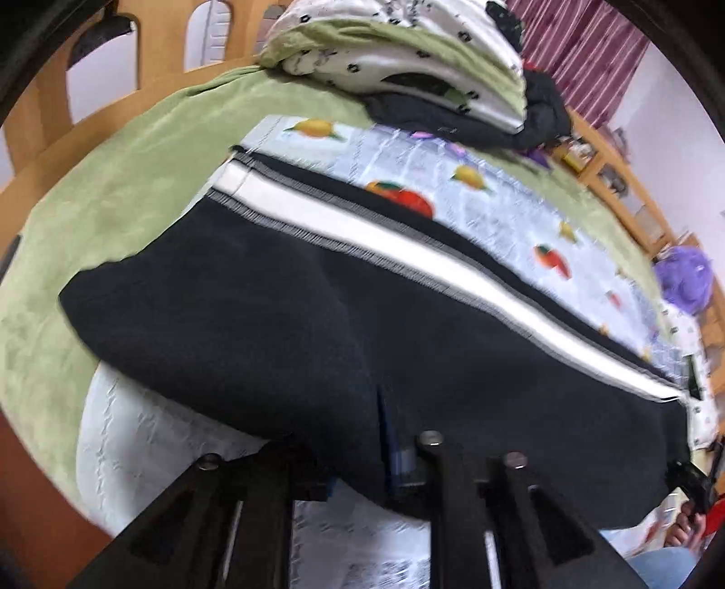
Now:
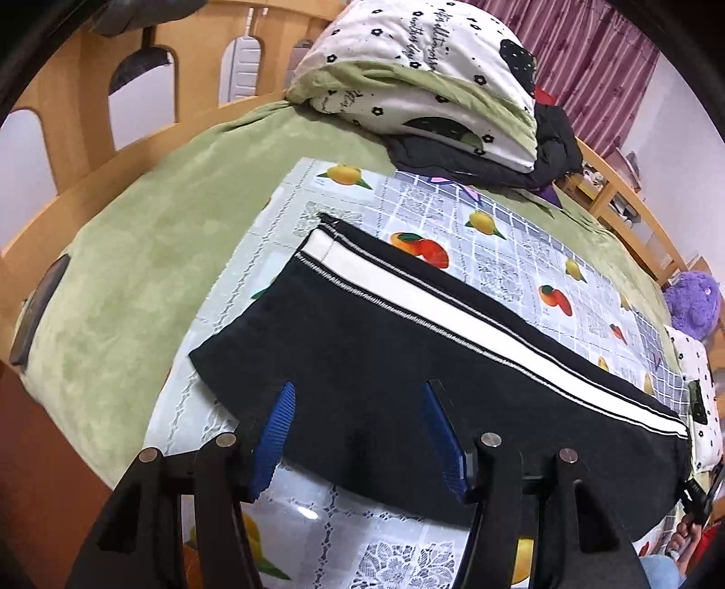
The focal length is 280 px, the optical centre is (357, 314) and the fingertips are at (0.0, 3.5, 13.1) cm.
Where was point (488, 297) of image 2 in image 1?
[478, 248]
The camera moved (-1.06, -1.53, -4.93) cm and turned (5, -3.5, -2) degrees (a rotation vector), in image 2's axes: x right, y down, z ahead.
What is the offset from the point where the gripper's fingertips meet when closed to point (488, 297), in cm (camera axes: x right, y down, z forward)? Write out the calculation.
Same point in image 1: (478, 248)
Lens distortion: too large to triangulate
Depth by eye ≈ 29.2 cm
Right of the camera ≈ 14.9 cm
Down from the camera ≈ -2.0 cm
Offset = (right, down, depth) - fingertips = (14.9, -2.0, 29.2) - (0.0, 3.5, 13.1) = (14.9, -5.5, 16.1) cm
Would closing now pinch that exact spot? no
